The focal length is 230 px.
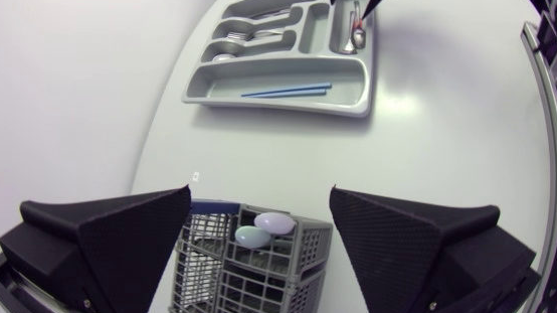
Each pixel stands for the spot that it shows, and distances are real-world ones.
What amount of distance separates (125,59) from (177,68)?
0.165m

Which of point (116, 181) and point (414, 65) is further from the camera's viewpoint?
point (116, 181)

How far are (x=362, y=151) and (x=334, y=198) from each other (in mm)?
202

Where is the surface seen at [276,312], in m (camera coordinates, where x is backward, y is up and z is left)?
(-0.169, -0.139, -0.002)

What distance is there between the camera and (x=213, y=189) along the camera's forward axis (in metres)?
0.393

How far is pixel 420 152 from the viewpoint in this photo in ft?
0.820

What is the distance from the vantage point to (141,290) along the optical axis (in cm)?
5.8

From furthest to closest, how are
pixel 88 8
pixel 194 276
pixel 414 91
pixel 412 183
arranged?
pixel 88 8 > pixel 414 91 > pixel 412 183 > pixel 194 276

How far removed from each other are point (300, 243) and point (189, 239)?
131 millimetres

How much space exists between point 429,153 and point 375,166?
0.248 ft

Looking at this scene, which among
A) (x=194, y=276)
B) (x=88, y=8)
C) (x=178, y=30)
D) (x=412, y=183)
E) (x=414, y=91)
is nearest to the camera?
(x=194, y=276)

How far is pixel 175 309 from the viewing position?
0.214 metres

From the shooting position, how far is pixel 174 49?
0.615 metres

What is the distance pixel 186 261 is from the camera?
22.4cm

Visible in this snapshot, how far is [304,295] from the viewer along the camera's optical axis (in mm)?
208

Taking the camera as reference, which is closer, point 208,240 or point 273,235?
point 273,235

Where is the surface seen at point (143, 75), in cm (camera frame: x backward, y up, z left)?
(-53.9, 22.5, 38.5)

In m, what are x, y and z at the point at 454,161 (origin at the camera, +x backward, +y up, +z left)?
(-0.223, -0.013, -0.222)

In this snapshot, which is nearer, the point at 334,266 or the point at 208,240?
the point at 208,240

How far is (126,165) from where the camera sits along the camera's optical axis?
528 millimetres

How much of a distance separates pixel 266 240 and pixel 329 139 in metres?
0.183

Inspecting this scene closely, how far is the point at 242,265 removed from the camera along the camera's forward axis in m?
0.191

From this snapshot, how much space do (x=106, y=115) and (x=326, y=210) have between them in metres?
0.559
